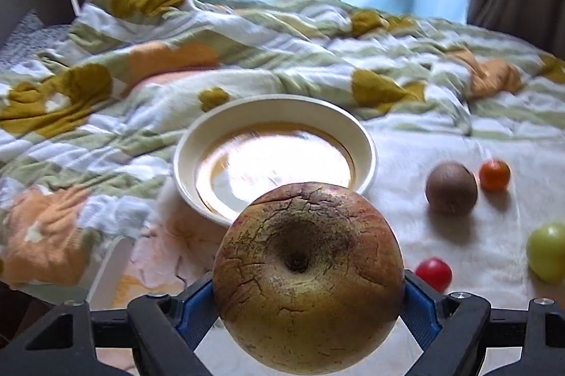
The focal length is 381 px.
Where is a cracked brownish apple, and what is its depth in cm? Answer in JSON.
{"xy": [308, 278], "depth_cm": 11.0}
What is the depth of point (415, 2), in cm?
140.6
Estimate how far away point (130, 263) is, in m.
0.292
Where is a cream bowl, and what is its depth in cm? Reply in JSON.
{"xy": [363, 136], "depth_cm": 37.8}
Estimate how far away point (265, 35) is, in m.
0.920
